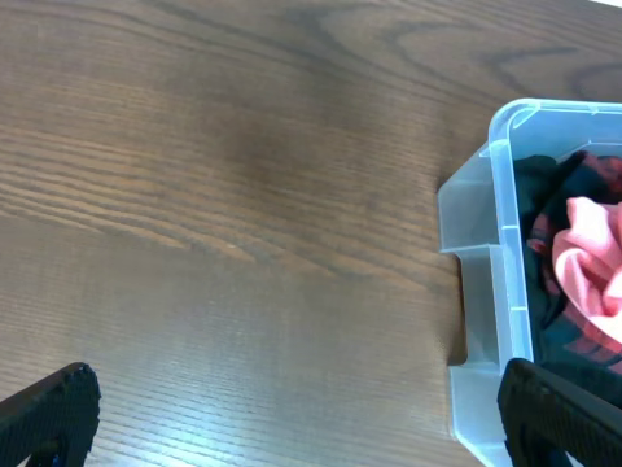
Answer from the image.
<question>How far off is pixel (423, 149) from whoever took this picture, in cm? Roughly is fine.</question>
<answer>It's 42 cm away.</answer>
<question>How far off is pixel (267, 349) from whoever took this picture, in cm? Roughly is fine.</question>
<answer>It's 36 cm away.</answer>
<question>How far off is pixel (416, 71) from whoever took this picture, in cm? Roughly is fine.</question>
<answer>It's 43 cm away.</answer>
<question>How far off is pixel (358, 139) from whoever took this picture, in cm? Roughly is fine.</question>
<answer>It's 41 cm away.</answer>
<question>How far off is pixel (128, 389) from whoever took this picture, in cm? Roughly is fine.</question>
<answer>It's 34 cm away.</answer>
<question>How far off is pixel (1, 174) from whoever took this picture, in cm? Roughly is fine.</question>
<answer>It's 35 cm away.</answer>
